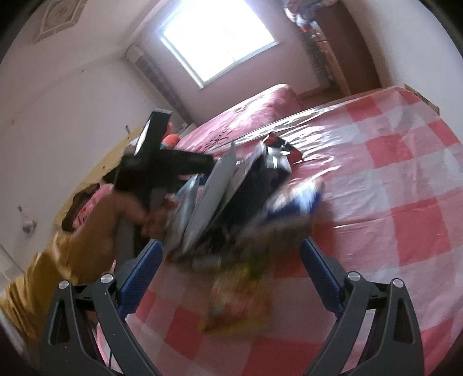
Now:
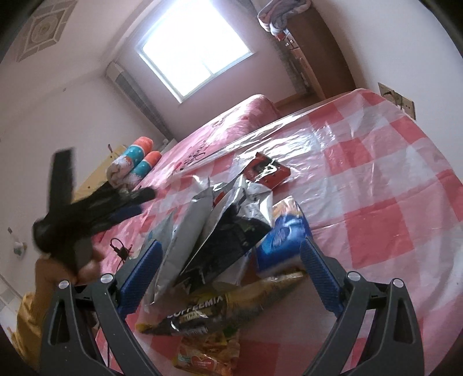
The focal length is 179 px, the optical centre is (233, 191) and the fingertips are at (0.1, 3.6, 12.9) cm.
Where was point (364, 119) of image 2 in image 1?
[403, 116]
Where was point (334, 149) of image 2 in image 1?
[376, 142]
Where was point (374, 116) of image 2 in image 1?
[412, 115]
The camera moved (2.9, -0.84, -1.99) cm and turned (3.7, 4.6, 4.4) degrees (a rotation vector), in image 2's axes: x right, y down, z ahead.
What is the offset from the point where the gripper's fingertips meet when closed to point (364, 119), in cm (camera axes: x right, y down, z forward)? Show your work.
Match in image 1: (403, 116)
Lens distortion: too large to triangulate
Depth: about 19.3 cm
Right of the camera: about 19.3 cm
Down from the camera: about -10.6 cm
Offset = (right, down, depth) - fingertips = (19.3, -10.6, 19.3) - (0.1, 3.6, 12.9) = (19.2, -14.2, 6.4) cm
Would the fingertips close on that exact spot? no
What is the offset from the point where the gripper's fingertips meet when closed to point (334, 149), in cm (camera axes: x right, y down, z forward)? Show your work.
Match in image 1: (376, 142)
Lens distortion: too large to triangulate
Depth: about 20.5 cm
Right of the camera: about 13.3 cm
Down from the camera: about -5.5 cm
Offset = (right, down, depth) - fingertips = (13.3, -5.5, 20.5) - (0.1, 3.6, 12.9) = (13.2, -9.1, 7.6) cm
Would the fingertips close on that exact spot? no
